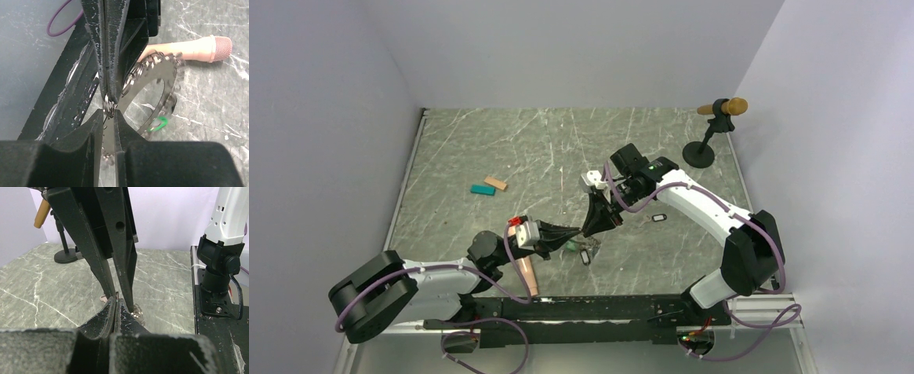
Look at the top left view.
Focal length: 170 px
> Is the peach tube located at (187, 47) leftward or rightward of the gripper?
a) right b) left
a) right
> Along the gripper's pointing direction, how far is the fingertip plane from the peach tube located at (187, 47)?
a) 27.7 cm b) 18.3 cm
b) 18.3 cm
